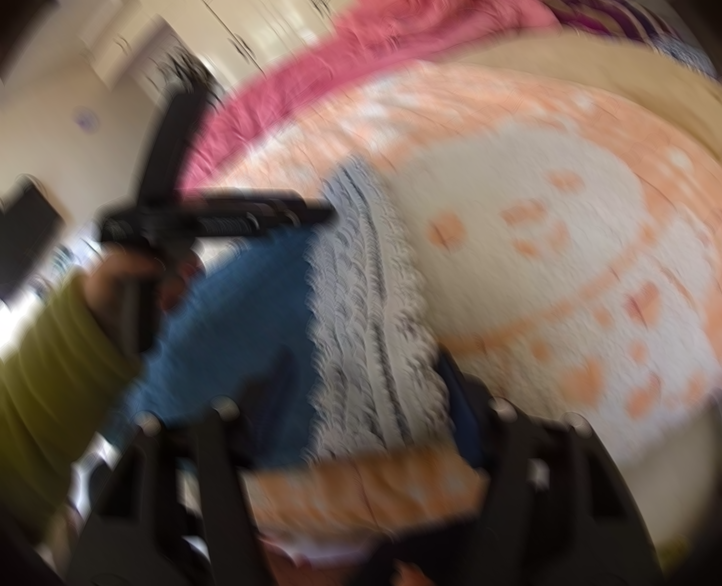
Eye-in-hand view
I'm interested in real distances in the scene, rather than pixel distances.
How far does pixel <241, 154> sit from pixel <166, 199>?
That's roughly 31.0 in.
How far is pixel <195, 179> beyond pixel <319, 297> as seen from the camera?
That's about 24.2 in.
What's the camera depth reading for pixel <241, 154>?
Estimated at 30.3 in.
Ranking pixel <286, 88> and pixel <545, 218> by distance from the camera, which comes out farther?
Farther: pixel <286, 88>
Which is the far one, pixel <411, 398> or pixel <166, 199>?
It's pixel <166, 199>.
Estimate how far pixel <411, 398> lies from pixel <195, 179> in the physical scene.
I'd say 38.8 in.
